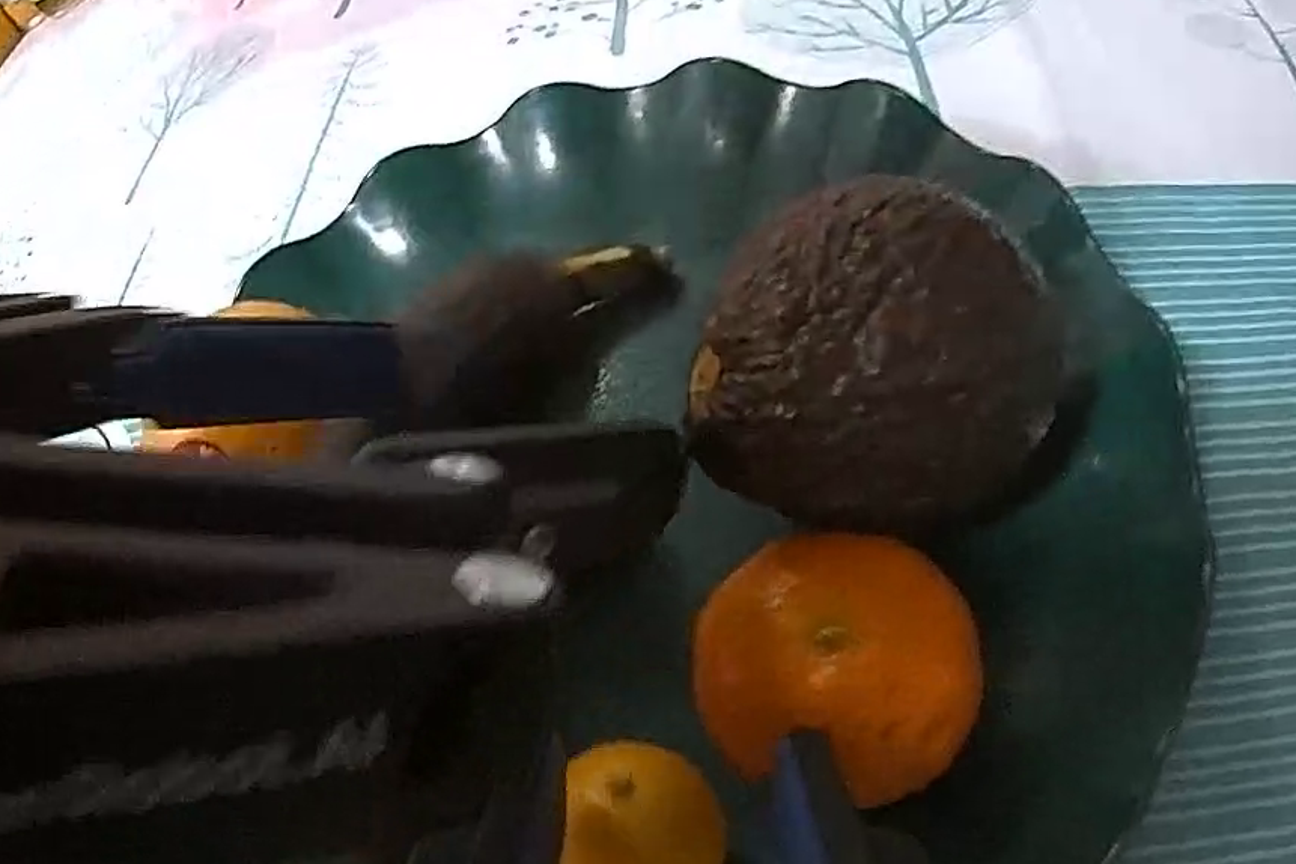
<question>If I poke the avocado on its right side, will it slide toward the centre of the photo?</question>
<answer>yes</answer>
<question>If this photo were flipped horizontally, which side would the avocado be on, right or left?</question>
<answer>left</answer>
